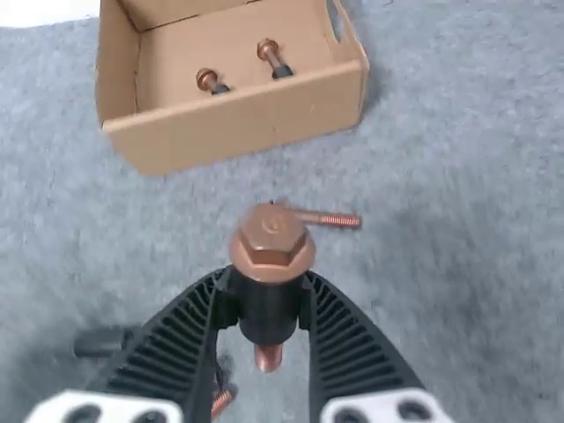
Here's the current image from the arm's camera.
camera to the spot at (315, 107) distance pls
29.9 centimetres.
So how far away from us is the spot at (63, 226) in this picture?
32.5 centimetres.
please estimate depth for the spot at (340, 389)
8.3 centimetres.
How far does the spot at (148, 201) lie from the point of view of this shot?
32.6 centimetres.
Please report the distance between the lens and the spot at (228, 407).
25.5 centimetres.
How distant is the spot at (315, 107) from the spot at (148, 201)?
15.5 centimetres.
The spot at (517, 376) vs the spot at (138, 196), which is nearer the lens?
The spot at (517, 376).
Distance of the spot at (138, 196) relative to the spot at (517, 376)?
30.0 centimetres.
